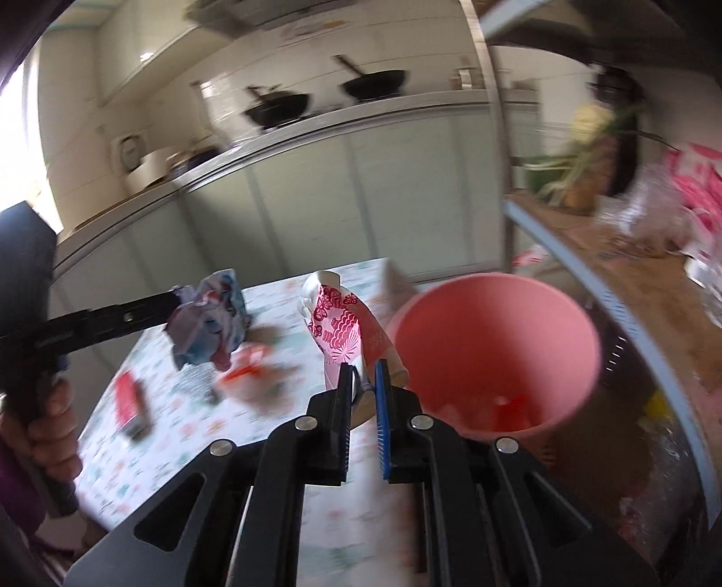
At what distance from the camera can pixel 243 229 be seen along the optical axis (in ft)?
3.556

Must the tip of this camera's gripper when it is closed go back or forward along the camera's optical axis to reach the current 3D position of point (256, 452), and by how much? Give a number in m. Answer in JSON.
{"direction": "back", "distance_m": 0.060}

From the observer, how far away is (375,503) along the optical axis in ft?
0.503

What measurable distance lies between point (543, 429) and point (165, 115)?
7.145 ft

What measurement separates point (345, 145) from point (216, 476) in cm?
101.8

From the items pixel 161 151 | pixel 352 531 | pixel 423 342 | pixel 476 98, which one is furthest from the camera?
pixel 161 151

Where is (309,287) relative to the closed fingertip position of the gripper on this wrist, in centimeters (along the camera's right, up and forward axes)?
(-3.1, 4.2, 2.8)

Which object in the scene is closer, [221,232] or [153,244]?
[153,244]

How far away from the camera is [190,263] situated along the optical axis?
1.054 metres

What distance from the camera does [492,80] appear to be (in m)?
0.376

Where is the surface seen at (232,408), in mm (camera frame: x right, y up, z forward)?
(-145, -122, 268)

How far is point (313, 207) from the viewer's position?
40.35 inches

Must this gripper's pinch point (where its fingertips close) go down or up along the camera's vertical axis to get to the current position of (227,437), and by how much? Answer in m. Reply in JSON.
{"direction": "down", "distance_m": 0.105}

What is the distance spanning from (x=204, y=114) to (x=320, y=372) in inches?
69.74

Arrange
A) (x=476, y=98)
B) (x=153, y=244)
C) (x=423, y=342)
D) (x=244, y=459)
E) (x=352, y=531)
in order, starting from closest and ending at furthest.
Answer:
1. (x=244, y=459)
2. (x=352, y=531)
3. (x=423, y=342)
4. (x=476, y=98)
5. (x=153, y=244)

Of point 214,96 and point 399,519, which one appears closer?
point 399,519

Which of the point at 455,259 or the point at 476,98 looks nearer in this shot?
the point at 476,98

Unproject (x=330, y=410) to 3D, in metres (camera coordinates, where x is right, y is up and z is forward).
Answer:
(-0.011, -0.038, 0.088)

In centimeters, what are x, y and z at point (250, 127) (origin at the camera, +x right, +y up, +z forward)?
(-64.8, 98.6, 129.2)

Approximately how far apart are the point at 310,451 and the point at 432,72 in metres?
1.643

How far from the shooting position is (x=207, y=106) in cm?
118.7

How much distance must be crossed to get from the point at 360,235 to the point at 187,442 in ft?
3.164

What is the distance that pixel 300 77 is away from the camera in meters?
1.129

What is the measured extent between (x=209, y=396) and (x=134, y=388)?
0.531ft

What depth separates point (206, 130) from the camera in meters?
1.276

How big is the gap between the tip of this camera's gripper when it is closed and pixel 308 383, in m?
0.167

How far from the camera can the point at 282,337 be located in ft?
1.168
